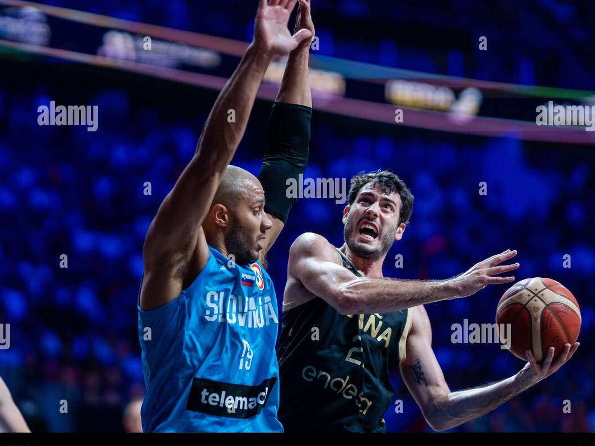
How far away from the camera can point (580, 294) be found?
6.23 metres

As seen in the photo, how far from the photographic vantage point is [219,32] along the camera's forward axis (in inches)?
236

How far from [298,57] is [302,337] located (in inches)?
48.4

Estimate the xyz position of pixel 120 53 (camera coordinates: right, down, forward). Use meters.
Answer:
(-1.24, -1.19, 5.85)

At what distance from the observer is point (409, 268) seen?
6041 mm

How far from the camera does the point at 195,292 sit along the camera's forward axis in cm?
285

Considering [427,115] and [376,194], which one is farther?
[427,115]

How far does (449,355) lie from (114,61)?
3.18m

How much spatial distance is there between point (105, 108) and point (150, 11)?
0.77 metres

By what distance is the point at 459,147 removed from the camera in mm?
6215

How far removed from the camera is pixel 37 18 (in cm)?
585

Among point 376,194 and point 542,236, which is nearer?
point 376,194

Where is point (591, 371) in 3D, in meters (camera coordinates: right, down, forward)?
(2.14, 1.08, 6.01)

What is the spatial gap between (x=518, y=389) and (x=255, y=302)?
49.2 inches

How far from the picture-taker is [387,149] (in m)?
6.11

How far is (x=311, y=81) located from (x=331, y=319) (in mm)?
2777

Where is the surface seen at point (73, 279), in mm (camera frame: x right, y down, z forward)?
(-1535, 385, 5739)

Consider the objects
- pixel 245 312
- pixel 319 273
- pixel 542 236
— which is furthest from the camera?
pixel 542 236

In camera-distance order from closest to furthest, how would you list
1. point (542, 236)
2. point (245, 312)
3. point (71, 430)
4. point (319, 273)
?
point (245, 312) < point (319, 273) < point (71, 430) < point (542, 236)

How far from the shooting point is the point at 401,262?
601 centimetres

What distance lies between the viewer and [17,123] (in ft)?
19.4

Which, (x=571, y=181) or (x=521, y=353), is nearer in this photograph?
(x=521, y=353)

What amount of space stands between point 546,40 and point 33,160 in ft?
12.8
